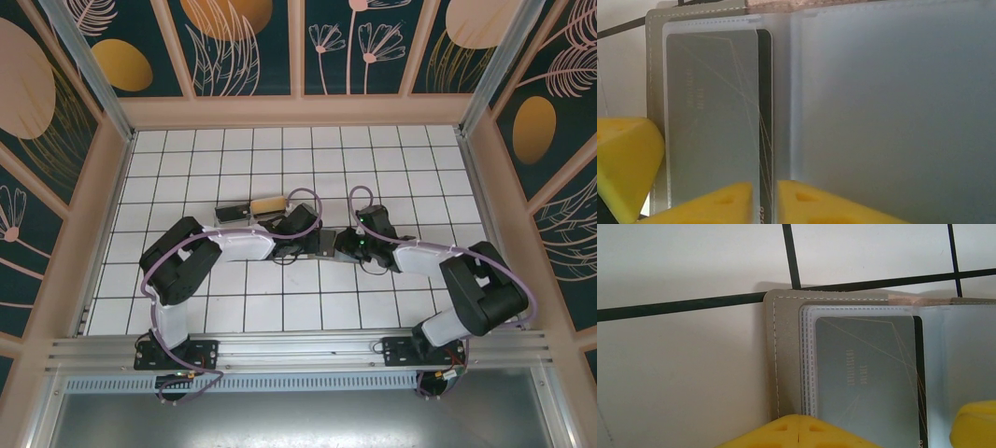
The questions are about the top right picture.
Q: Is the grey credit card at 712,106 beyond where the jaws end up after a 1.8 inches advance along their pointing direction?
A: no
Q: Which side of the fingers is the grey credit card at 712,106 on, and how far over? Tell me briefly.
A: It comes to 0.7 inches left.
